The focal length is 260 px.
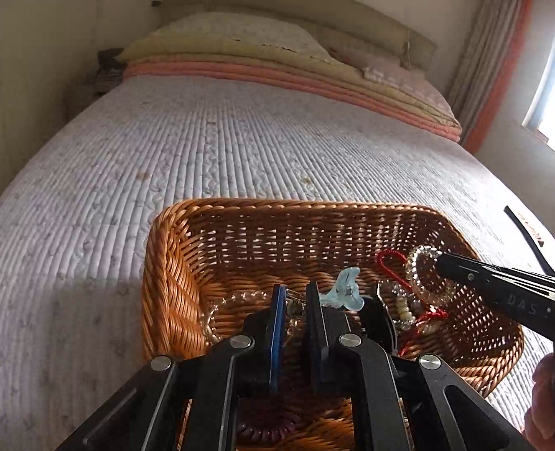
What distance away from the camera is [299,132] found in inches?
20.46

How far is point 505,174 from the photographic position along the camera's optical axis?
1.346 meters

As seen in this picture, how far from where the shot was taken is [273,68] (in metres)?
0.856

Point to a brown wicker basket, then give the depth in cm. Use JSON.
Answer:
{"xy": [162, 269], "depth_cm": 12.8}

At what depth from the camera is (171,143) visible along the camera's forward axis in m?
0.366

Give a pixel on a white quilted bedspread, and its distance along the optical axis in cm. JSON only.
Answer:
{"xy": [171, 152], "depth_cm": 34.5}

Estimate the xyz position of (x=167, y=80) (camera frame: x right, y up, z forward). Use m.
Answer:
(-0.376, 0.483, 0.705)

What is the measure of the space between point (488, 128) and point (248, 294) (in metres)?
2.275

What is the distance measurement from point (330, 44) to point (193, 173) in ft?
4.793

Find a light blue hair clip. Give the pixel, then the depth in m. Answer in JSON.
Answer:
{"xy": [345, 290], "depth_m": 0.131}

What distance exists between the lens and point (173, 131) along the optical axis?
1.321 ft

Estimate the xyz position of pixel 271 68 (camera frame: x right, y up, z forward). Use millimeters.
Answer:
(-32, 598, 854)

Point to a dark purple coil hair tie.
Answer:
(265, 426)

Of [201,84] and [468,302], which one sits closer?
[468,302]

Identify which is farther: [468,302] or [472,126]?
[472,126]

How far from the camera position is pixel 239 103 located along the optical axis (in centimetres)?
60.0

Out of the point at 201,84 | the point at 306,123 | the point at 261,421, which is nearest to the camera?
the point at 261,421

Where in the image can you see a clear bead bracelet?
(420,253)

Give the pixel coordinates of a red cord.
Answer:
[389, 263]

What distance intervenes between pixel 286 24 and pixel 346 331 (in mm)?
1253

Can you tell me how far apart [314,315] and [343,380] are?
0.032 meters

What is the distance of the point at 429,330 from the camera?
0.583ft

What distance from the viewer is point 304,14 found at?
3.692 feet
